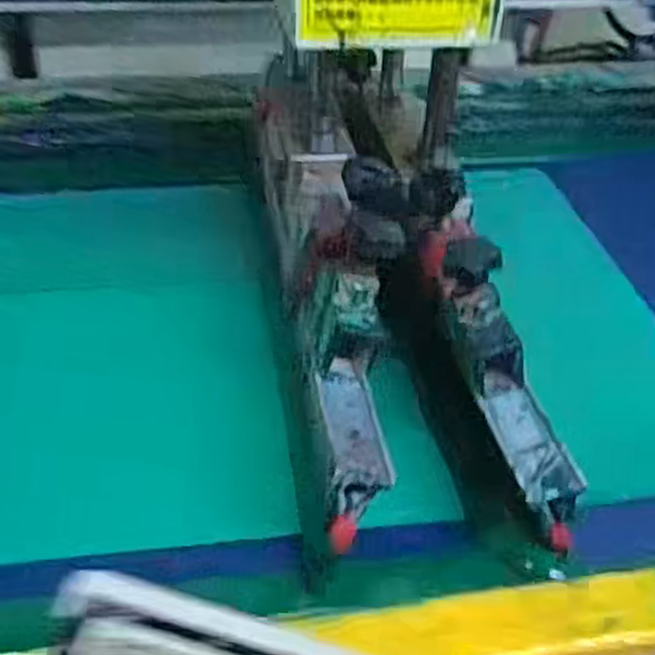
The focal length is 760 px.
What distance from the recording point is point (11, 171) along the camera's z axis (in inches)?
38.08

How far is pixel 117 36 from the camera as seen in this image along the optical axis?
1.015 meters

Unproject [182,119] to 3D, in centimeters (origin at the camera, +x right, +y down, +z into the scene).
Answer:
(-18.1, -25.2, 100.8)

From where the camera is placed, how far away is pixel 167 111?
1.016 metres

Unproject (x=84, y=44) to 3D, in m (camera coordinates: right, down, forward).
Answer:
(-0.302, -0.343, 1.024)

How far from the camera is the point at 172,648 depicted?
195 millimetres

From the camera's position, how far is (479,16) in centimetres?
51.0

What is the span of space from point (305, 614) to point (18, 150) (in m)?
0.784

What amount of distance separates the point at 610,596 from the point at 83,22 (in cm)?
92.0

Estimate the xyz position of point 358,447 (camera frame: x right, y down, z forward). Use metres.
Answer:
(0.018, 0.072, 0.436)

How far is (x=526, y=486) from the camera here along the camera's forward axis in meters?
0.442

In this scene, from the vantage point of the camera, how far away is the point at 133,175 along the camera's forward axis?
1.003m

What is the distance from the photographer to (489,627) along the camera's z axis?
0.379m

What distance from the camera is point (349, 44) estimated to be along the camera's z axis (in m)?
0.506
